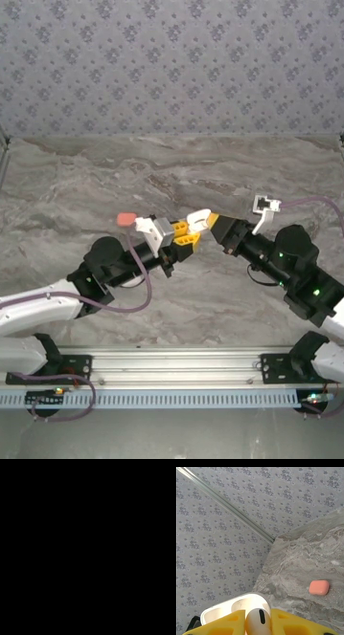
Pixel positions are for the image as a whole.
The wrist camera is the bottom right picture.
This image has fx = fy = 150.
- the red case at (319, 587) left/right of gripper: Right.
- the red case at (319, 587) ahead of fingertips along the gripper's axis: 28.7 centimetres.
